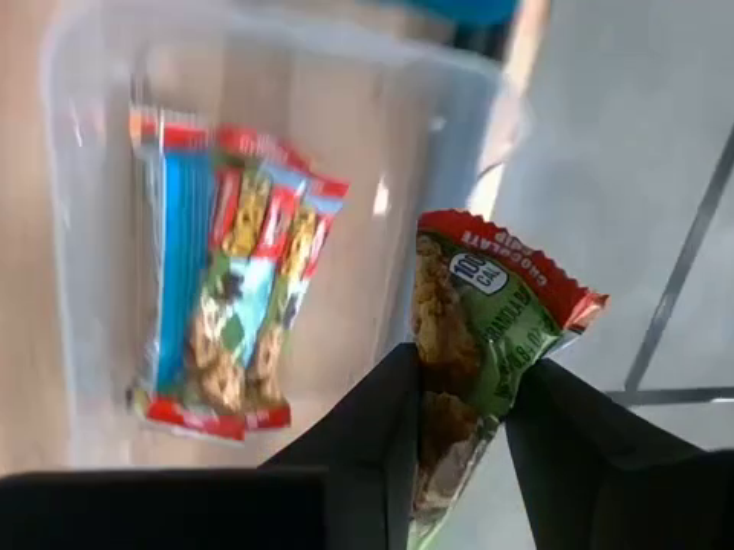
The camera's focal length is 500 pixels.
From the camera, how far is the spot at pixel (387, 414)? In meters, please.
Answer: The distance between the lens and the spot at pixel (387, 414) is 0.071 m.
Which is at a greater distance from the camera, the spot at pixel (649, 407) or the spot at pixel (421, 49)?
Answer: Looking at the spot at pixel (649, 407) and the spot at pixel (421, 49), the one further back is the spot at pixel (649, 407).
Range to the spot at pixel (404, 229)? In meters, please.
Answer: The range from the camera to the spot at pixel (404, 229) is 0.254 m.
